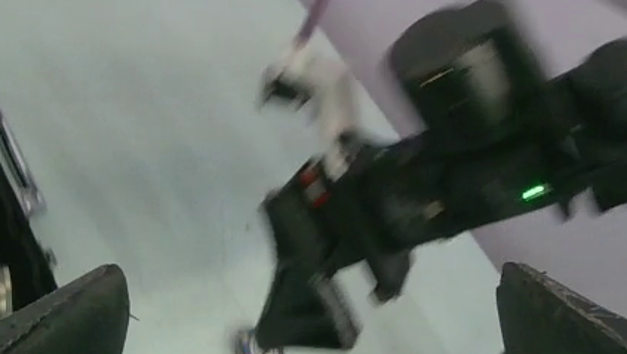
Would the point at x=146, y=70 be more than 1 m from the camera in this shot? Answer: nope
